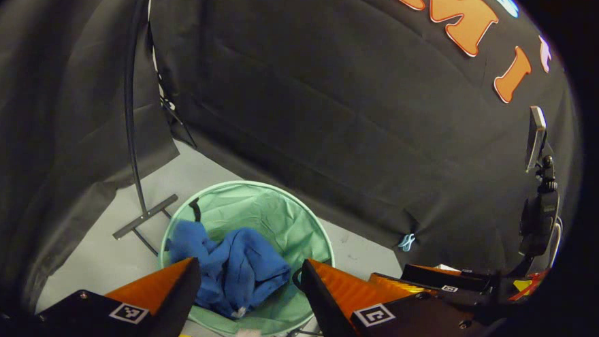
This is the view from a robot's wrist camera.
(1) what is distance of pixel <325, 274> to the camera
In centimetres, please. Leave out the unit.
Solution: 12.1
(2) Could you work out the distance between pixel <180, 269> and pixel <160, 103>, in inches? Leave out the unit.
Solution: 18.0
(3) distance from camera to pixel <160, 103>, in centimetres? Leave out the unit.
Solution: 40.4
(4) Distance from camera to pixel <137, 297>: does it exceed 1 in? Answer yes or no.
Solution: yes
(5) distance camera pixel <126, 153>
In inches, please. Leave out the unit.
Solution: 15.7
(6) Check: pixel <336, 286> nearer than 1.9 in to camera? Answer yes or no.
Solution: no
